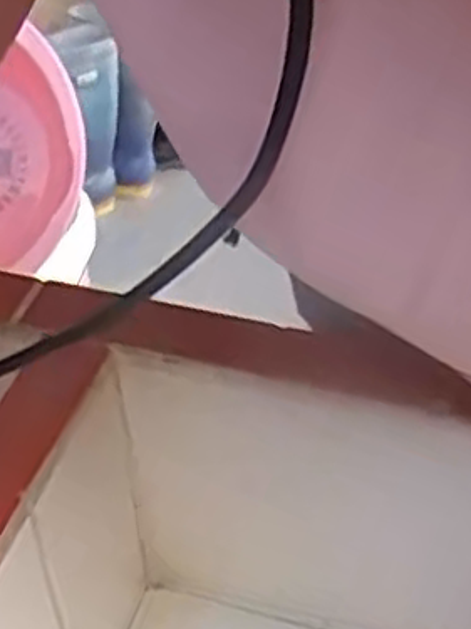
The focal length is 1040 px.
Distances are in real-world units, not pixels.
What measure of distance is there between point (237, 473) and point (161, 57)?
40.5 centimetres

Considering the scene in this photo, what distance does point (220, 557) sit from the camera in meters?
0.594

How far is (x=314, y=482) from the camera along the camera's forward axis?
1.996ft

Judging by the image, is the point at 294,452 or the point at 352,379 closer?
the point at 352,379

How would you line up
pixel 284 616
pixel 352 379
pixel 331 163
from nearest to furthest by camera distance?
pixel 331 163 → pixel 352 379 → pixel 284 616

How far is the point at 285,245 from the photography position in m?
0.267

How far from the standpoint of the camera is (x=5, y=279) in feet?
1.659

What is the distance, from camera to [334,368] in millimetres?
469

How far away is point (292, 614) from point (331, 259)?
35.7 cm

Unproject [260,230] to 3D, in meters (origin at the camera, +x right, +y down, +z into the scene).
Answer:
(0.006, -0.021, 0.266)

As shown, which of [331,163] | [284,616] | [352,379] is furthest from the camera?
[284,616]

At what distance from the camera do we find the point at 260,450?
0.617m

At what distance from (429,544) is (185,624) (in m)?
0.139

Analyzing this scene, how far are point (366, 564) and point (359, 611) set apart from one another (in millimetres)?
25

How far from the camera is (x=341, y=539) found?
23.33 inches

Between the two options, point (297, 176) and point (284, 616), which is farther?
point (284, 616)

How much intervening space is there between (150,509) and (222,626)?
0.250 ft

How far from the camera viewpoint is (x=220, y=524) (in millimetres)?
602

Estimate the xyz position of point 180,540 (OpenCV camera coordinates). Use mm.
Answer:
(-31, 127, 597)

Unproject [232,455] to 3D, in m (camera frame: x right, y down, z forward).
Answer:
(-0.002, 0.082, 0.617)

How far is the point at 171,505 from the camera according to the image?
605 mm

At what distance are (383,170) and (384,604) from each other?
1.243ft
